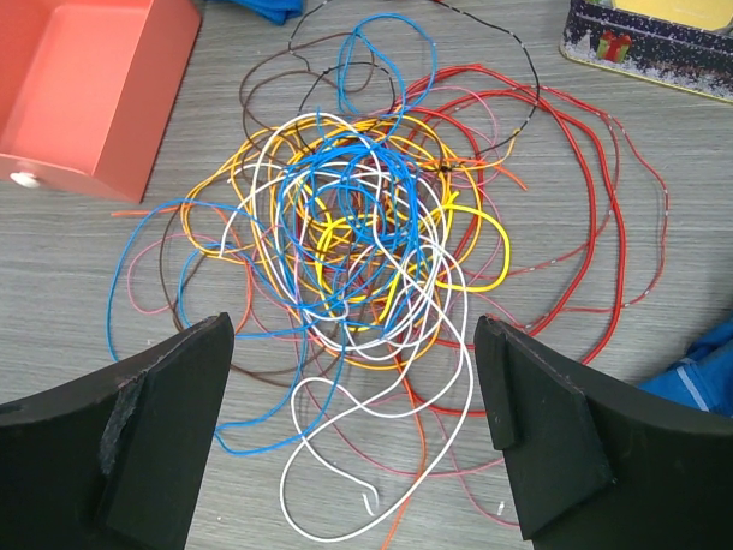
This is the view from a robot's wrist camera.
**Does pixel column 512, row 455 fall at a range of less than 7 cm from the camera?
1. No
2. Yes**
1

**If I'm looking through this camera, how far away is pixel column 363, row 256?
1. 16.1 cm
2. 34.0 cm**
2

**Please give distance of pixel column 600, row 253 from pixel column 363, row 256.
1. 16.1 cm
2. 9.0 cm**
1

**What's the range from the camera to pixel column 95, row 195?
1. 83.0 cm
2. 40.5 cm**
2

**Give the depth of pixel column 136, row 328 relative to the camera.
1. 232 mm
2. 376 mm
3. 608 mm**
2

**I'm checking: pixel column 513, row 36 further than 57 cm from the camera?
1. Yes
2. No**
2

